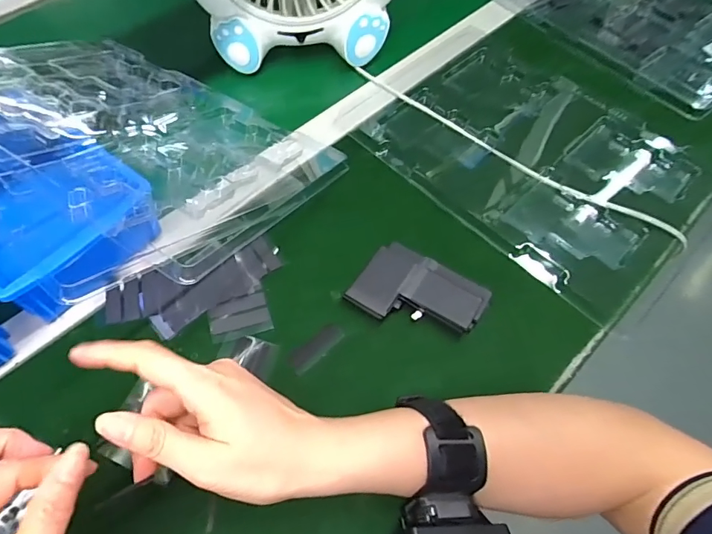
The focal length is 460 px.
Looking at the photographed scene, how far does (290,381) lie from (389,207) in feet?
0.64

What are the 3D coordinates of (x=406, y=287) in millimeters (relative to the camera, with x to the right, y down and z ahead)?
(41, 17, 380)

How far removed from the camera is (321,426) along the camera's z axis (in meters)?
0.26

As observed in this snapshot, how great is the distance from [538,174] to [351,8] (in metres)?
0.27

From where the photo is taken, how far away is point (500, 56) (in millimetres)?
569

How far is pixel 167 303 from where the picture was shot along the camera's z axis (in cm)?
37.3

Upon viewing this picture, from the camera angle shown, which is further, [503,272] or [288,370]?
[503,272]

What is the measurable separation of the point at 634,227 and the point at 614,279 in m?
0.07

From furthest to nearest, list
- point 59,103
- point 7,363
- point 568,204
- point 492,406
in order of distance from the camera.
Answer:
point 568,204
point 59,103
point 7,363
point 492,406

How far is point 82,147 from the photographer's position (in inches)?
14.21

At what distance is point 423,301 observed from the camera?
0.38m

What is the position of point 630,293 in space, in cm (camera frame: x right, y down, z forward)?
(24.2, 2.4, 42.8)

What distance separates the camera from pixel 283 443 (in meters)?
0.24

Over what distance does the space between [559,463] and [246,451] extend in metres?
0.18

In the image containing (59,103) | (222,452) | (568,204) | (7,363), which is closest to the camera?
(222,452)

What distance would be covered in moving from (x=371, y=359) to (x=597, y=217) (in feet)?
0.91

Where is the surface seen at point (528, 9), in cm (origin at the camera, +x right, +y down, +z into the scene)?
(23.3, -35.1, 64.3)

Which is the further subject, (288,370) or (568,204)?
(568,204)

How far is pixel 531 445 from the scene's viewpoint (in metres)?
0.28

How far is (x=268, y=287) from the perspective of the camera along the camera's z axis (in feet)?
1.28

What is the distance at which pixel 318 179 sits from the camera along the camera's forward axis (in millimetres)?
438

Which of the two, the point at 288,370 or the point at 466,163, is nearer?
the point at 288,370

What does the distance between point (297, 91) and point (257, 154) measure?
0.542 ft
